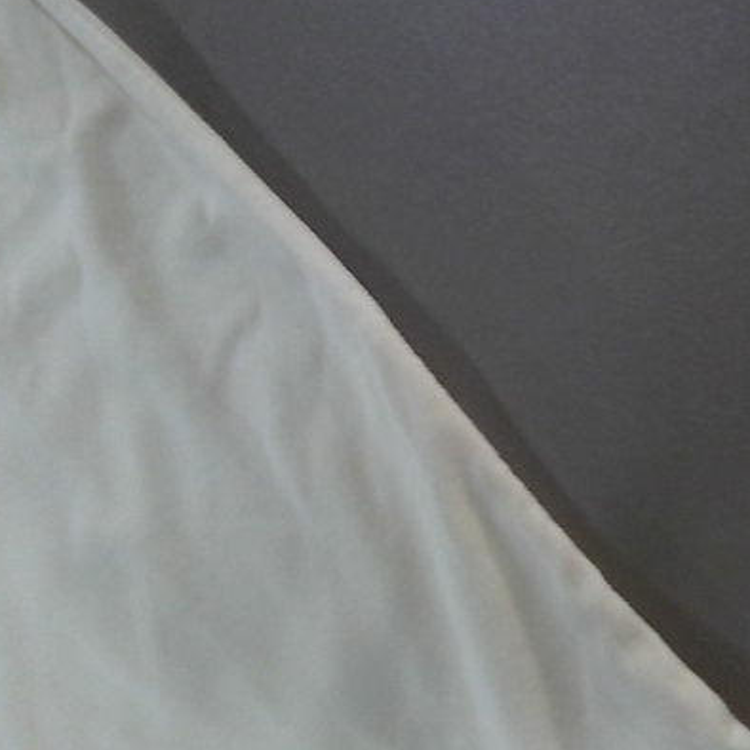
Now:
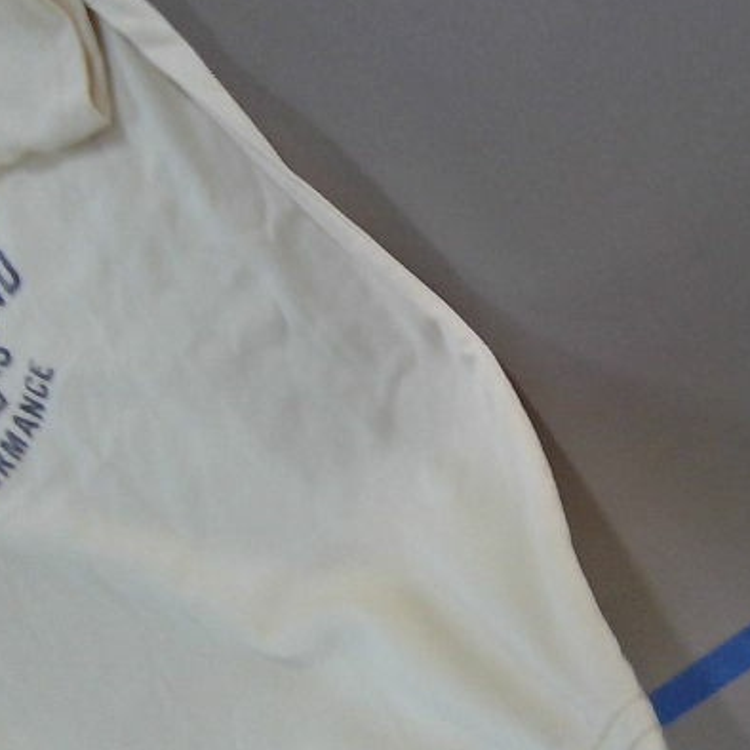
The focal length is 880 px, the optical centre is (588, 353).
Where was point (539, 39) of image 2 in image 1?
out of view
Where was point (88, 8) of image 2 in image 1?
out of view
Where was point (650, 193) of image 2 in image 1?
[711, 211]
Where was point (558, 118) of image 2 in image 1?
[582, 101]
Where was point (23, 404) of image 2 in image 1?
out of view
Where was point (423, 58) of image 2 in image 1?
[395, 11]
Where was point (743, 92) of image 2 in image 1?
out of view
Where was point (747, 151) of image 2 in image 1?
out of view
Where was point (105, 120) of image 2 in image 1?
out of view
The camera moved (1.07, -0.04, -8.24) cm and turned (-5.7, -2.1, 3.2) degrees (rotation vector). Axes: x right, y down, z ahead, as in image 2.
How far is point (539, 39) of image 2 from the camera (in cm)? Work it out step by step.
Match in image 1: out of view, so can't triangulate
Depth by eye ≈ 25.3 cm
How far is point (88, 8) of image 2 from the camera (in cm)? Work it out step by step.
Match in image 1: out of view, so can't triangulate
Depth by eye ≈ 28.8 cm
